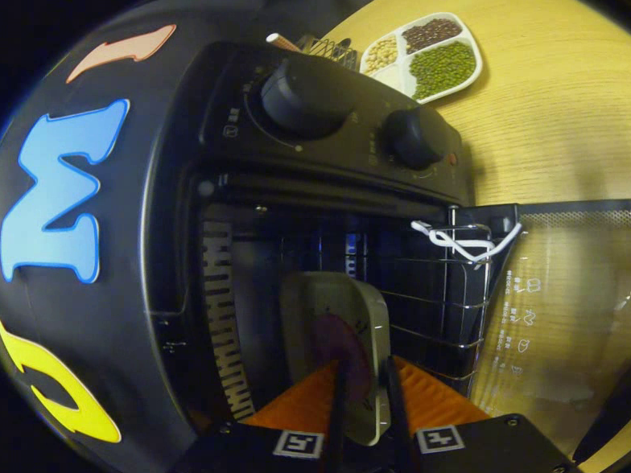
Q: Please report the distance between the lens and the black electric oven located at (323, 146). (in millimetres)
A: Around 85 mm.
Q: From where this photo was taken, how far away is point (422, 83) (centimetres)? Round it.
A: Around 18 cm.
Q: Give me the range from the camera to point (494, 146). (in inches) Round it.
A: Around 5 in.
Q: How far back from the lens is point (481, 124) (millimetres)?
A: Around 144 mm.
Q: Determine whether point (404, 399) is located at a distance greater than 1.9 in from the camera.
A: Yes.
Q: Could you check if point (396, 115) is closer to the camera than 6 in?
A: Yes.
